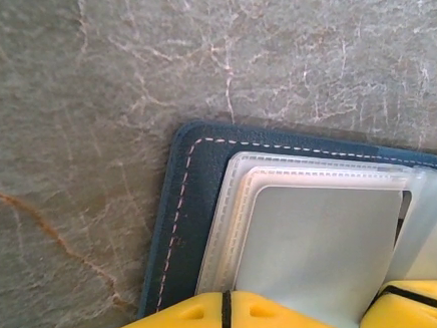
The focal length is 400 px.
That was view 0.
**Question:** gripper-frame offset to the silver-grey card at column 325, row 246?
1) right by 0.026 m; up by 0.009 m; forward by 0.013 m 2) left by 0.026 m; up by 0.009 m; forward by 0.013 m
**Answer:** 1) right by 0.026 m; up by 0.009 m; forward by 0.013 m

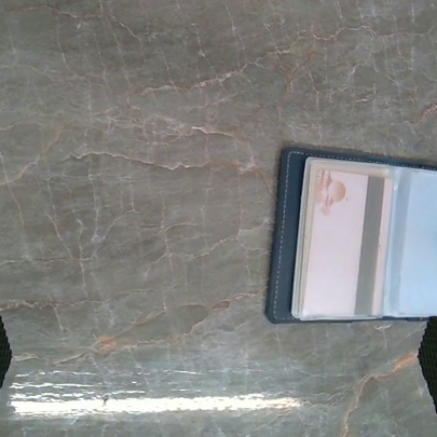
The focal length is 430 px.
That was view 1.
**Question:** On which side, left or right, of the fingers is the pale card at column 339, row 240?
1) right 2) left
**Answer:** 1) right

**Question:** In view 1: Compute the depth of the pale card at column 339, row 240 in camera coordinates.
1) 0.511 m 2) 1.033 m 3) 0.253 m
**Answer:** 3) 0.253 m

